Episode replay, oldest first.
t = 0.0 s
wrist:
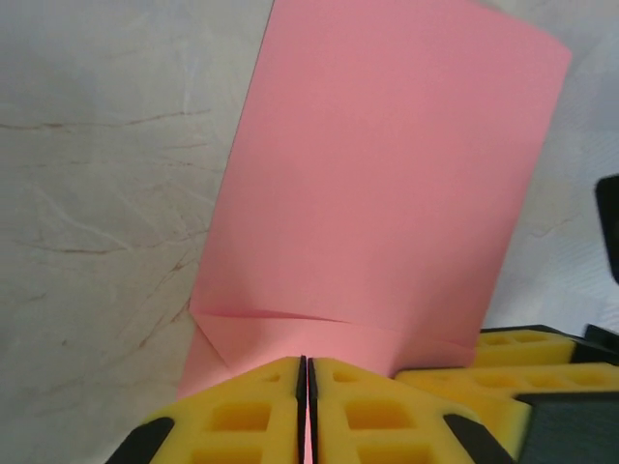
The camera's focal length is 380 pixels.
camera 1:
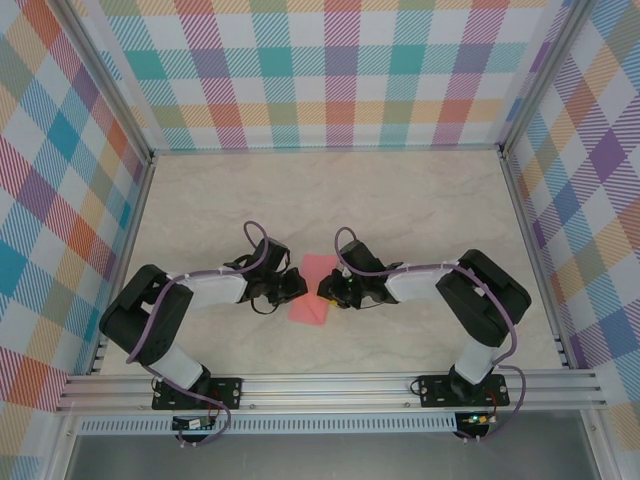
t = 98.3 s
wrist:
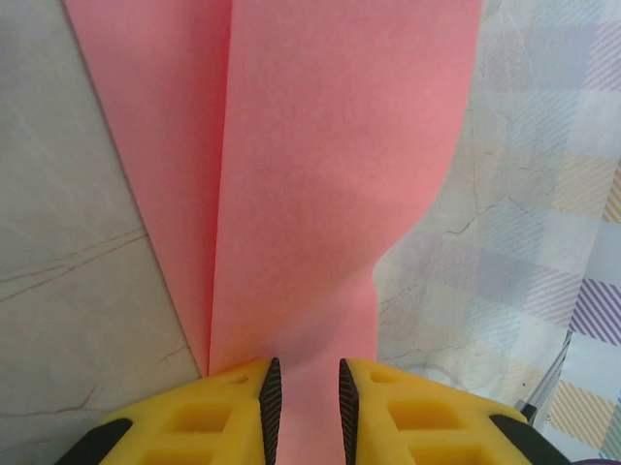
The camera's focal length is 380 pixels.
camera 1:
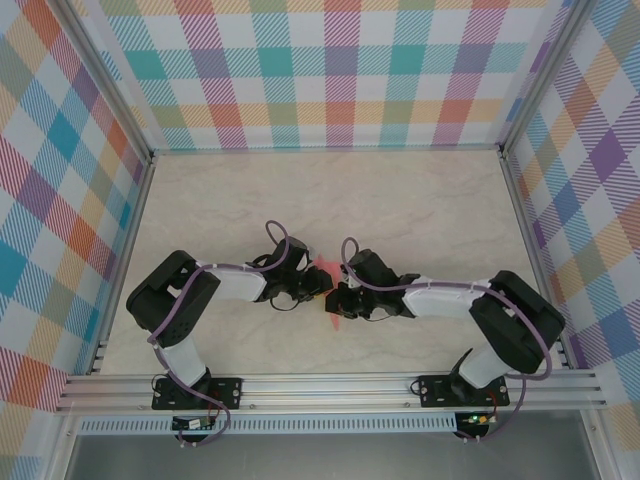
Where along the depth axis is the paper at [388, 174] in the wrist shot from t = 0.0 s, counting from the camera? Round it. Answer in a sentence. The paper at [388, 174] in the wrist shot from t = 0.0 s appears at a camera distance of 4 inches.
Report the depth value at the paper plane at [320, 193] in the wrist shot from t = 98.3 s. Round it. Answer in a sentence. Along the camera's viewing axis, the paper plane at [320, 193] in the wrist shot from t = 98.3 s is 3 inches out.
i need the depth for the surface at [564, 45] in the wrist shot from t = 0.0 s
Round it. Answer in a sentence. The range from the camera to the surface at [564, 45] in the wrist shot from t = 0.0 s is 7 inches.
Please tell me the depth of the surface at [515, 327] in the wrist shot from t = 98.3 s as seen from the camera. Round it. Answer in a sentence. The z-distance from the camera to the surface at [515, 327] in the wrist shot from t = 98.3 s is 11 inches.
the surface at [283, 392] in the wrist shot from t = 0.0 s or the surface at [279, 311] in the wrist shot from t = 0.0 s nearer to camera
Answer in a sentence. The surface at [283, 392] in the wrist shot from t = 0.0 s and the surface at [279, 311] in the wrist shot from t = 0.0 s differ in depth, and the closer of them is the surface at [283, 392] in the wrist shot from t = 0.0 s.
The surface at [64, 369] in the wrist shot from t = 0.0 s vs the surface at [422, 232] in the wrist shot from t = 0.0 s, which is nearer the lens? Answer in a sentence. Between the surface at [64, 369] in the wrist shot from t = 0.0 s and the surface at [422, 232] in the wrist shot from t = 0.0 s, the lens is nearest to the surface at [64, 369] in the wrist shot from t = 0.0 s.
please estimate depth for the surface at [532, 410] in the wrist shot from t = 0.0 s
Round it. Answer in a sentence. The z-distance from the camera to the surface at [532, 410] in the wrist shot from t = 0.0 s is 4 inches.
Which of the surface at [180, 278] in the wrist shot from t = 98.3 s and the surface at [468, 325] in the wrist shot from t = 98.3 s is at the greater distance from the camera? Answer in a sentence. Of the surface at [180, 278] in the wrist shot from t = 98.3 s and the surface at [468, 325] in the wrist shot from t = 98.3 s, the camera is farther from the surface at [468, 325] in the wrist shot from t = 98.3 s.
